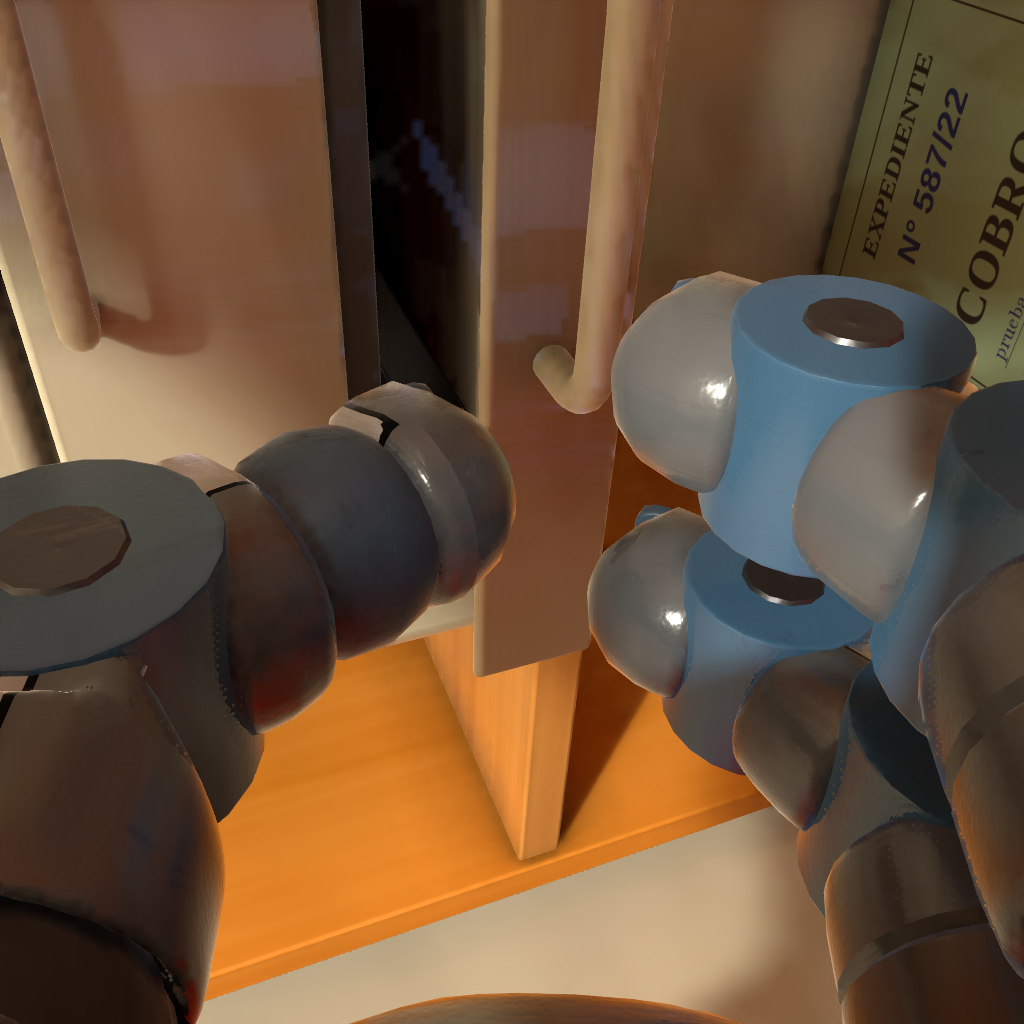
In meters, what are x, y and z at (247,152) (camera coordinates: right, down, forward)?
(-0.056, -0.076, 0.207)

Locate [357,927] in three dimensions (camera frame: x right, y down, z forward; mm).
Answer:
(-66, 178, 420)

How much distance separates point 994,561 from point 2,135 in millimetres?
174

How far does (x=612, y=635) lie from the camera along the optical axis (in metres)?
0.112

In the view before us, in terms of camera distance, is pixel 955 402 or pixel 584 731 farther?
pixel 584 731

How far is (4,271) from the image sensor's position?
0.204m

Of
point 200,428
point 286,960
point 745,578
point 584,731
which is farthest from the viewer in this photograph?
point 584,731

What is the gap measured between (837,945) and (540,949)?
445mm

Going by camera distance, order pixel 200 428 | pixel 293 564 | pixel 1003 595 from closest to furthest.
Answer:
pixel 1003 595, pixel 293 564, pixel 200 428

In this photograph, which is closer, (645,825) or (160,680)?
(160,680)

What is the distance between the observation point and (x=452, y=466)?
0.319 feet

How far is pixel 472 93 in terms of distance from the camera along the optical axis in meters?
0.244

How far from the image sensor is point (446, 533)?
0.320 ft

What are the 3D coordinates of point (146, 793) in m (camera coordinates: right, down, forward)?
(-0.025, 0.019, 0.066)

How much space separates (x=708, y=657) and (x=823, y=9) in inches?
24.45

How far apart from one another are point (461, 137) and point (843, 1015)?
0.751 ft

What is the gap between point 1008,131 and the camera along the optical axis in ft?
1.779

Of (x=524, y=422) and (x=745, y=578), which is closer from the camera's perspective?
(x=745, y=578)

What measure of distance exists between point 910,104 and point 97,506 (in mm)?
642

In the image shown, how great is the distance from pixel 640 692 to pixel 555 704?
6.14 inches

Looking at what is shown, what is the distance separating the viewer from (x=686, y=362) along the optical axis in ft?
0.294

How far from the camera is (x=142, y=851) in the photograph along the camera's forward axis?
63mm

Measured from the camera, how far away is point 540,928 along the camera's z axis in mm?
500
